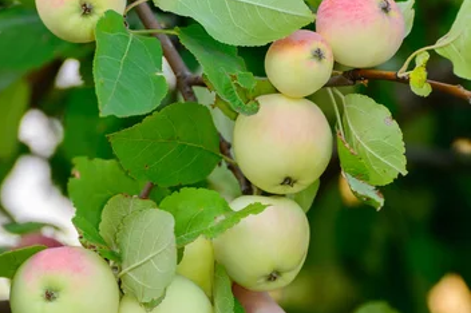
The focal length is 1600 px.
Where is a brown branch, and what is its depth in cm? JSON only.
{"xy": [142, 8], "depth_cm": 79.3}
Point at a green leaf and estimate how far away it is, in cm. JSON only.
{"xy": [232, 2], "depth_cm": 74.2}
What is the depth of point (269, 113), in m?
0.755
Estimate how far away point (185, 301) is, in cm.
77.1
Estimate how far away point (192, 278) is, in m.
0.799
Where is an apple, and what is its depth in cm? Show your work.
Location: (64, 297)
Edge pixels: (11, 294), (118, 300)
Apparent size = √((118 − 11)² + (300 − 294)²) = 107 px
Physical size ≈ 5.1 cm
Distance = focal length × physical size / apparent size = 1600 × 5.1 / 107 = 76.3 cm
